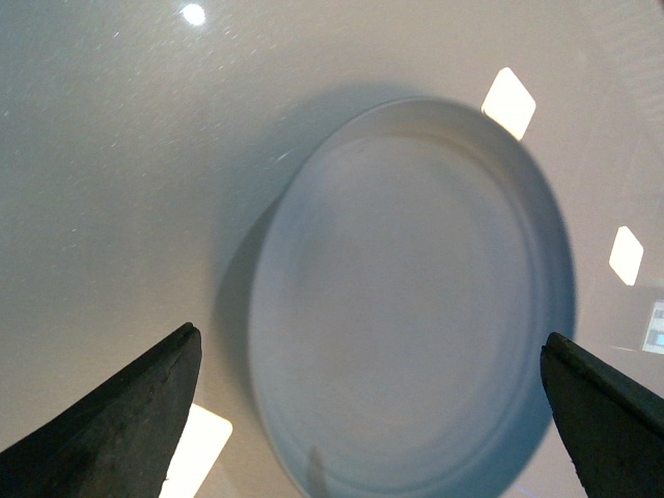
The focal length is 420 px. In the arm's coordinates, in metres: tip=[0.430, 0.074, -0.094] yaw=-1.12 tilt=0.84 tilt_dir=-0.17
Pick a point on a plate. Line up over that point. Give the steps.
Plate: at (413, 279)
Going straight down, the gripper lands at: (240, 324)
Error right in the picture ≈ 0.084 m
Error up in the picture ≈ 0.023 m
Picture right, in the arm's axes = (cos(yaw), sin(yaw)) = (cos(-1.12), sin(-1.12)) = (0.436, -0.900)
Picture up, in the arm's axes = (-sin(yaw), cos(yaw)) = (0.900, 0.436)
Move = error right · picture right + error up · picture up = 0.084 · (0.436, -0.900) + 0.023 · (0.900, 0.436) = (0.057, -0.066) m
Target = tip + move = (0.430, 0.074) + (0.057, -0.066) = (0.487, 0.008) m
Distance to move = √(0.057² + (-0.066)²) = 0.087 m
Lined up already (within 0.02 m)? 0.087 ≥ 0.02, so no
